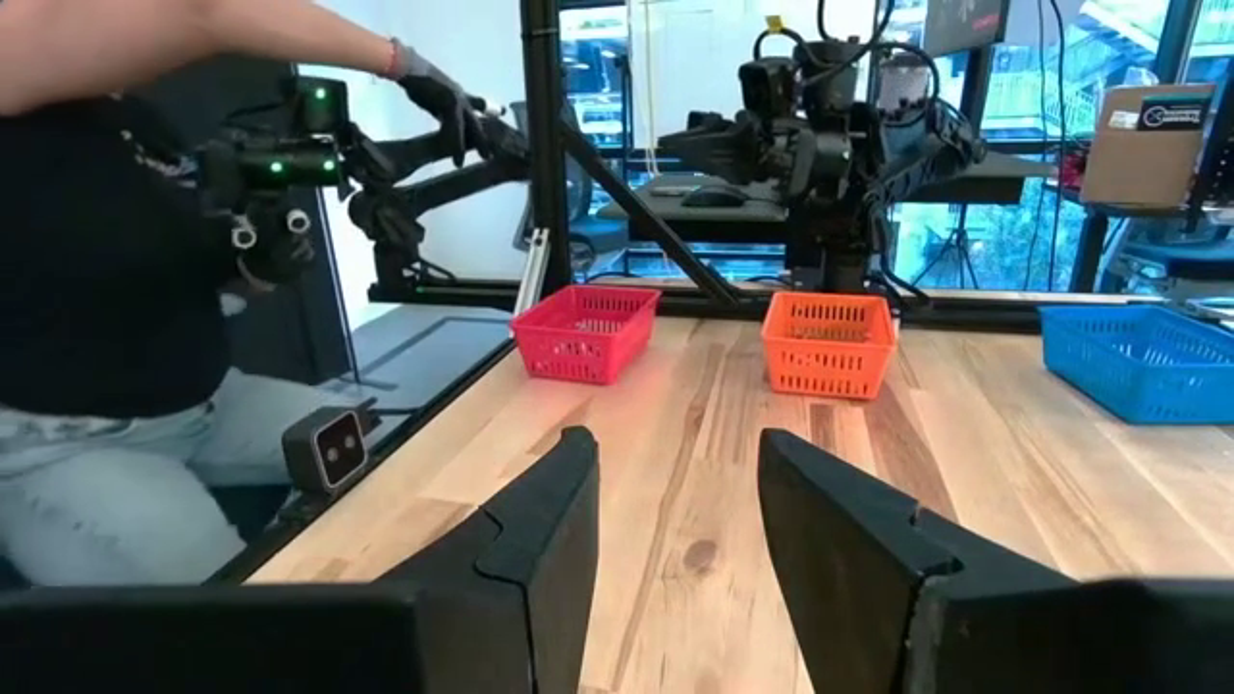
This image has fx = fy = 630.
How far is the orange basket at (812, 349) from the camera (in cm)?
51.8
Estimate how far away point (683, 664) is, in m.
0.293
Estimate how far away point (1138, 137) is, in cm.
194.7
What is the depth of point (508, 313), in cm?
85.7
